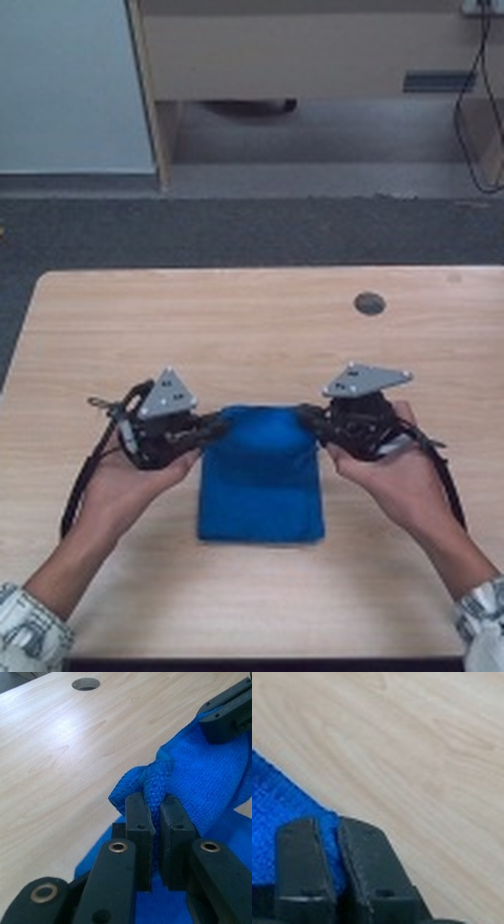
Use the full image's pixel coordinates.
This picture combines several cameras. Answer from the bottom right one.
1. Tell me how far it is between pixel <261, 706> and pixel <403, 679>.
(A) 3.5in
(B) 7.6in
(A)
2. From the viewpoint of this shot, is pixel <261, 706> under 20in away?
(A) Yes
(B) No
(A)
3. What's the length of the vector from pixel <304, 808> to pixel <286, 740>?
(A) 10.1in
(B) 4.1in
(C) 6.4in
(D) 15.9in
(C)
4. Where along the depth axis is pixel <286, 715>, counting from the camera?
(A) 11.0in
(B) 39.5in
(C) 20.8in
(A)
